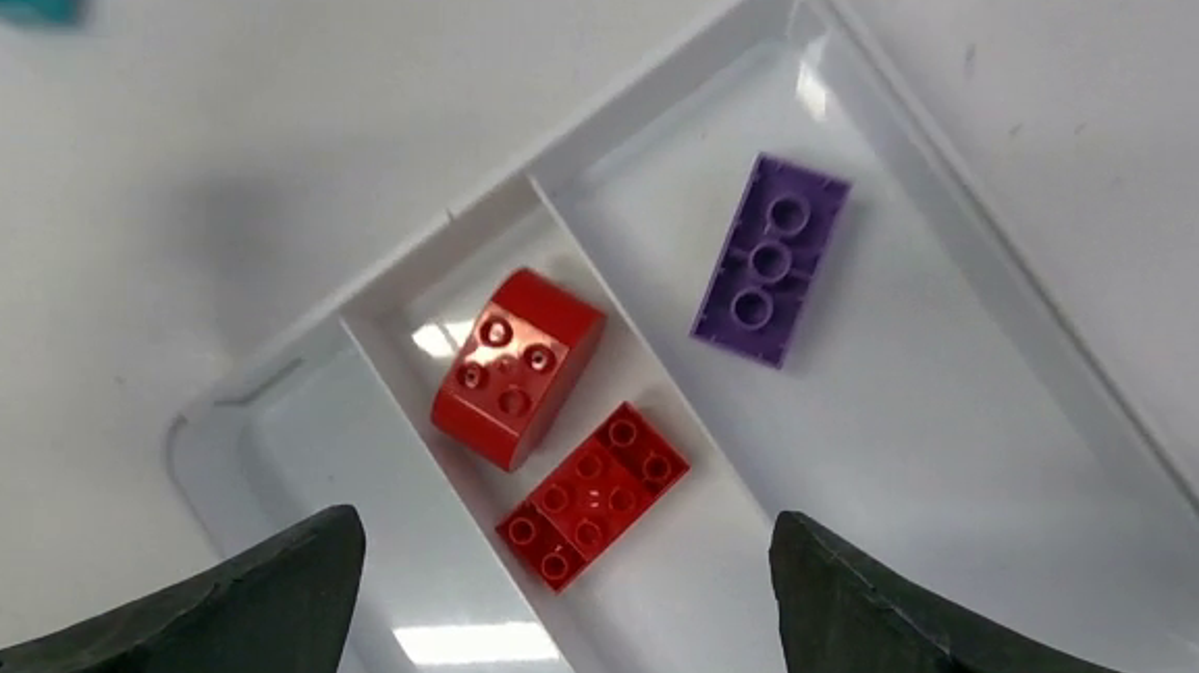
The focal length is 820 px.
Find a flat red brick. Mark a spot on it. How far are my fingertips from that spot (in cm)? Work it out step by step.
Where the fingertips would meet: pixel (563, 531), depth ≈ 14.9 cm
Flat red brick: pixel (595, 495), depth ≈ 27.2 cm
Forward = object depth - fingertip depth = 27.2 - 14.9 = 12.3 cm
Right of the fingertips ≈ 0.6 cm
Down from the fingertips ≈ 0.3 cm
Distance = √(forward² + right² + down²) = √(12.3² + 0.6² + 0.3²) = 12.3 cm
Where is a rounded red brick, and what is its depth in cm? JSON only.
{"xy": [518, 366], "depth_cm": 25.8}
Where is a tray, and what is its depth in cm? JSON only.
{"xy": [267, 406], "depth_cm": 30.4}
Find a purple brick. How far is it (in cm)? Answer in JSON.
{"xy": [774, 260], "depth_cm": 26.5}
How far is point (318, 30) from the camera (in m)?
0.312
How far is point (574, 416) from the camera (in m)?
0.291
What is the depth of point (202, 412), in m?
0.279
